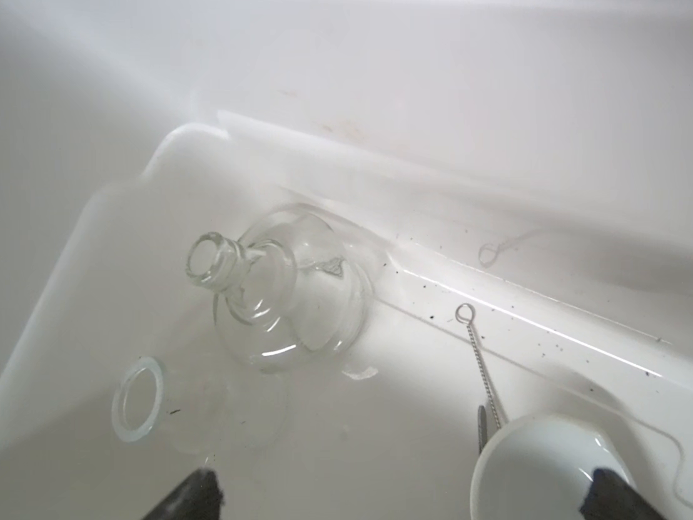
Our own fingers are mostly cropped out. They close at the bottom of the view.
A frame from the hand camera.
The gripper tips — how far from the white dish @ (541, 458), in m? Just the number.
0.103

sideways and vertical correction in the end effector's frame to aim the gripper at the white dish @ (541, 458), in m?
right by 0.059, down by 0.060

